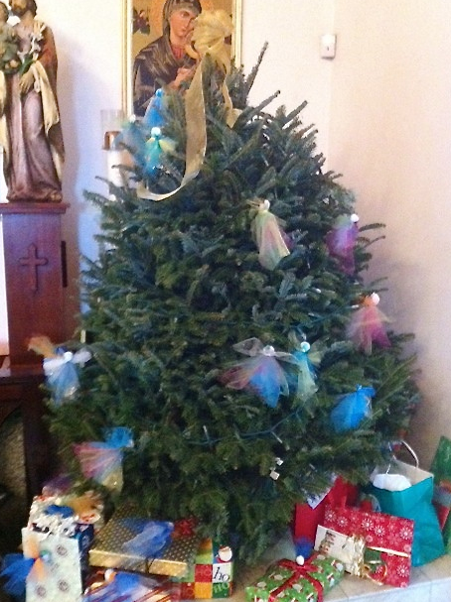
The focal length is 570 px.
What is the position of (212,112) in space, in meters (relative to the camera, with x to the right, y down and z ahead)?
(-0.04, -0.50, 1.49)

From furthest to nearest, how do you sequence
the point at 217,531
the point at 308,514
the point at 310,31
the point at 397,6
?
the point at 310,31 → the point at 397,6 → the point at 308,514 → the point at 217,531

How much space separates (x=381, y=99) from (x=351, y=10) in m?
0.48

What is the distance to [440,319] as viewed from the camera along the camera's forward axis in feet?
6.21

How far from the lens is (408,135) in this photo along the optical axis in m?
2.02

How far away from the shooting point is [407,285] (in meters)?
2.05

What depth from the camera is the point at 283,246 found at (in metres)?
1.36

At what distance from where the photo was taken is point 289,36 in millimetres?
2444

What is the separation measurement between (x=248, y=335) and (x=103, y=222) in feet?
1.71

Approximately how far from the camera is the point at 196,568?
1.49 meters

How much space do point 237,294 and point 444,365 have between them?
831 millimetres

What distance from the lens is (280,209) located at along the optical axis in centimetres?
145

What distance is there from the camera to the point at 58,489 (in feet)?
5.52

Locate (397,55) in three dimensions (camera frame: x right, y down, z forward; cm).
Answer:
(63, -90, 207)

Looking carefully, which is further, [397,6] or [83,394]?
[397,6]

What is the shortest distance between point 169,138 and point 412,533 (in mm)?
1257

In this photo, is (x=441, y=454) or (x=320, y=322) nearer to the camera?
(x=320, y=322)

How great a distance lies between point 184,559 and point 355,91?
6.22ft

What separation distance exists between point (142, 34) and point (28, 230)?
95 centimetres

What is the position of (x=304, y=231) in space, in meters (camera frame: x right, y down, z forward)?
(0.21, -0.19, 1.51)

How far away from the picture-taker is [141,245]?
58.0 inches

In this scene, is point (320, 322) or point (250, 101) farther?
point (250, 101)

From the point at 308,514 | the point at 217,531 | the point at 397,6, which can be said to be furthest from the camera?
the point at 397,6
